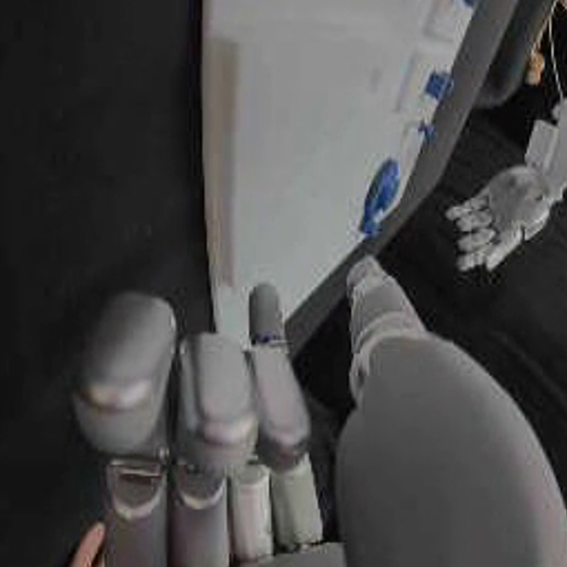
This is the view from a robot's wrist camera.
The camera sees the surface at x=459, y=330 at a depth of 36.8in.
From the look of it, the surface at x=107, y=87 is 3.5in from the camera.
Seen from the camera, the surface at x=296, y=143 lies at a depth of 6.7in.
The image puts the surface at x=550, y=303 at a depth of 42.4in.
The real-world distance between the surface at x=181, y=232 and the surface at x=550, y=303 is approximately 63.1in.
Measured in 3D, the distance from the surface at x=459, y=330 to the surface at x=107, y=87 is 43.1in.
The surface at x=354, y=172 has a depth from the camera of 10.6in.
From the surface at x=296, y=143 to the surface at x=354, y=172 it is 4.5in.
